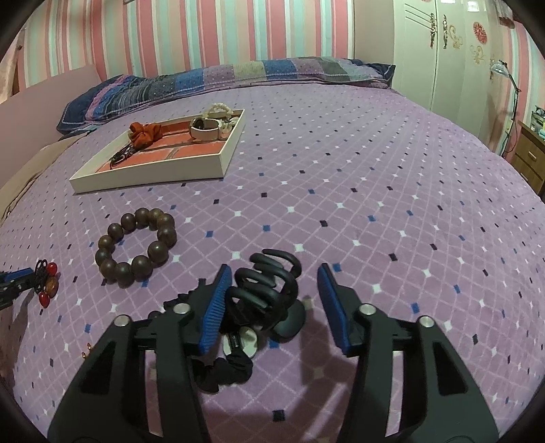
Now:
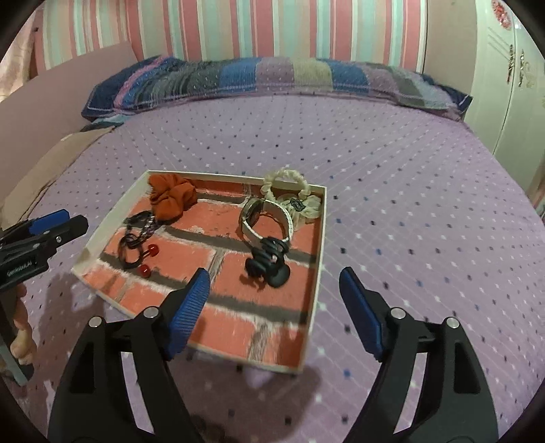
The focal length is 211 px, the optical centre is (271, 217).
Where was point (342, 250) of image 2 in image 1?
[257, 135]
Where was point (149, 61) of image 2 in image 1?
[113, 80]
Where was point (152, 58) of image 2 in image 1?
[114, 78]
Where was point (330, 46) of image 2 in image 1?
[267, 49]
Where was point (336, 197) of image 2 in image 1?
[255, 120]
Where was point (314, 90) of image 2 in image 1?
[251, 82]
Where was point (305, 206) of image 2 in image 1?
[231, 121]
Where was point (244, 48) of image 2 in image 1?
[194, 61]
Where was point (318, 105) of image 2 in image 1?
[253, 90]
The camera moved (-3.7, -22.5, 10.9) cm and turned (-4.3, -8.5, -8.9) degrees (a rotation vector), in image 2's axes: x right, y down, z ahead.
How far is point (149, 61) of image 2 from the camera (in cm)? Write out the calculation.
Match in image 1: (113, 80)
Lens distortion: too large to triangulate
Estimated depth: about 99.8 cm
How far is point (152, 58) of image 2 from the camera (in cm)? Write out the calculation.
Match in image 1: (114, 78)
Lens distortion: too large to triangulate
Estimated depth: about 102.5 cm
